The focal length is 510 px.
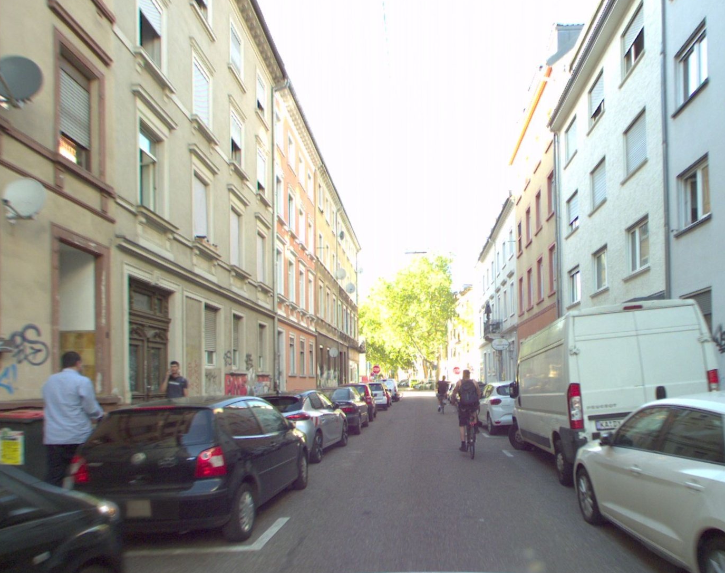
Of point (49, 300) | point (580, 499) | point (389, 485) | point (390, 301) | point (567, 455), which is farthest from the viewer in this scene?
point (390, 301)

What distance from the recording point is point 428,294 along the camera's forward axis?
73.2 m

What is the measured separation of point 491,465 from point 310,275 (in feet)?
71.7

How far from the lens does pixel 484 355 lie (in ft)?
146

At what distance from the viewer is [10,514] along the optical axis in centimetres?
230

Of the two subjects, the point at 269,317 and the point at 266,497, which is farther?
the point at 269,317

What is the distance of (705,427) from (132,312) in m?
11.1

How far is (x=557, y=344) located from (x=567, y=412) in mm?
978

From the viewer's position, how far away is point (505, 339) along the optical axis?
31209 millimetres

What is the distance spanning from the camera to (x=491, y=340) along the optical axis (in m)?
37.0

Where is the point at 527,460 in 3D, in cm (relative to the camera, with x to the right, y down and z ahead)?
(324, 331, 930)

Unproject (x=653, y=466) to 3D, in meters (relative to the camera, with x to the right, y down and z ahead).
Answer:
(2.26, 1.35, 3.59)

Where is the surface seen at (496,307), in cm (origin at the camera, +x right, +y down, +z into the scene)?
(1014, 153, 3763)

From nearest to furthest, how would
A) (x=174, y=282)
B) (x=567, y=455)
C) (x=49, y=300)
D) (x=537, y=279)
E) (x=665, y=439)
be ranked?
(x=665, y=439), (x=567, y=455), (x=49, y=300), (x=174, y=282), (x=537, y=279)

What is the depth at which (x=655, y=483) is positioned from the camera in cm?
352

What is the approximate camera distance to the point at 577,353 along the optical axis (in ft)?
21.6

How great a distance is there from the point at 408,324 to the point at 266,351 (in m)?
55.7

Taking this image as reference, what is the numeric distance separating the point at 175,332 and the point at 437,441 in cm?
712

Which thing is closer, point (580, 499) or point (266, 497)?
point (580, 499)

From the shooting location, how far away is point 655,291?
39.4 ft

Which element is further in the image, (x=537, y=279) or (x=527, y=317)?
(x=527, y=317)

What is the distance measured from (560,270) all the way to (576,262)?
1.76m

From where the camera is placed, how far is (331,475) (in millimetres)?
8238
